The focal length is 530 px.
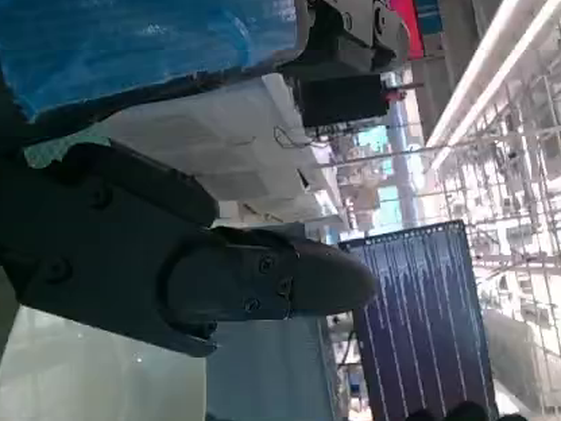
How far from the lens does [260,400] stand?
3.696 feet

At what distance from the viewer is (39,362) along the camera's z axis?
324 mm

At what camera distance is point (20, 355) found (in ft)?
1.003

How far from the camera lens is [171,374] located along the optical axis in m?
0.453

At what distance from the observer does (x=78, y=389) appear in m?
0.363

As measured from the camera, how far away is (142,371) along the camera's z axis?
1.464ft

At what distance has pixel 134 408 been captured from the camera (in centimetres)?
43.1

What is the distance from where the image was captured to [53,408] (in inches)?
13.04

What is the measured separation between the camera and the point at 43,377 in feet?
1.067

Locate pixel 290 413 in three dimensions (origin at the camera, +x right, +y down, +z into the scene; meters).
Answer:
(0.023, 0.420, 1.120)
